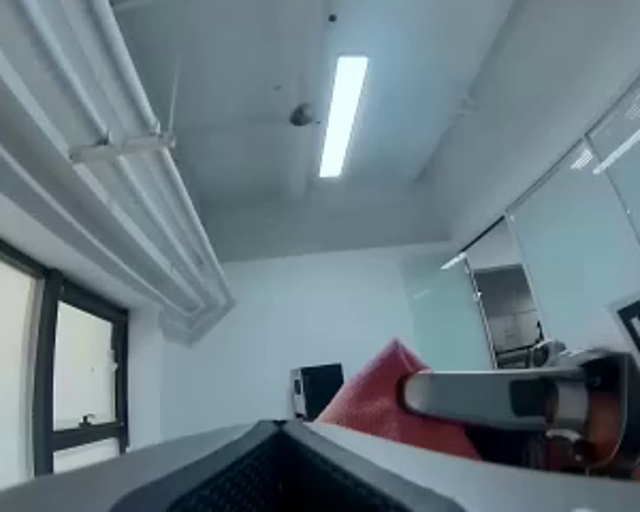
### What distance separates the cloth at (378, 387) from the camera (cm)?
17.9

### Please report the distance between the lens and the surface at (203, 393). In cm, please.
268.5

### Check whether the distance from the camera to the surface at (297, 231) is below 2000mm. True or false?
False

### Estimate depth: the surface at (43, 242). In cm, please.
109.9

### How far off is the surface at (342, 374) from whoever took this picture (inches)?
105.6

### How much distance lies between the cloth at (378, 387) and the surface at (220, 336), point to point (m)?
2.995

